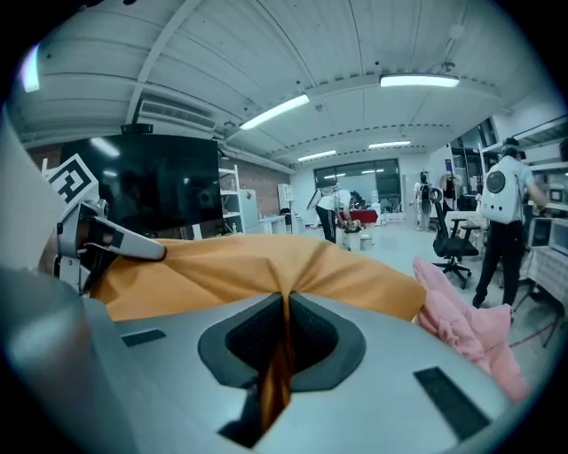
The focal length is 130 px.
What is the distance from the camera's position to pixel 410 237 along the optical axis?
2.597 meters

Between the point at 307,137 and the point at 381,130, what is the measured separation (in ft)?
6.445

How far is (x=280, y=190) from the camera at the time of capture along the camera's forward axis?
483.7 centimetres

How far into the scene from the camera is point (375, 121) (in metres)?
2.290

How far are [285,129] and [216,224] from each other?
2694 mm

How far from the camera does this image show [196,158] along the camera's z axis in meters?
0.890

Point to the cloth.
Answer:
[276,388]

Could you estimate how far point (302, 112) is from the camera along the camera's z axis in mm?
2130

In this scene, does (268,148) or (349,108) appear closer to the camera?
(349,108)

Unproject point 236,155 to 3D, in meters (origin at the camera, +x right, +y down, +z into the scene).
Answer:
(-1.200, -1.779, 3.011)

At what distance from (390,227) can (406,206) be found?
108.0cm

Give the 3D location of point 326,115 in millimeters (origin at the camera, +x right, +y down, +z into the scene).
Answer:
(854, -2306, 2249)

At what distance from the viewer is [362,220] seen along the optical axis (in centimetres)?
259.9

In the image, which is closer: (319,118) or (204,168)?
(204,168)

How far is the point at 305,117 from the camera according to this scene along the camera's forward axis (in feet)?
7.570

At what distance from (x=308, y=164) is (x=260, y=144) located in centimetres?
227.2

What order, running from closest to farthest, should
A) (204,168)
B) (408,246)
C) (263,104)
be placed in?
(204,168) < (263,104) < (408,246)

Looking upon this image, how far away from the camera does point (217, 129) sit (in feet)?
7.301
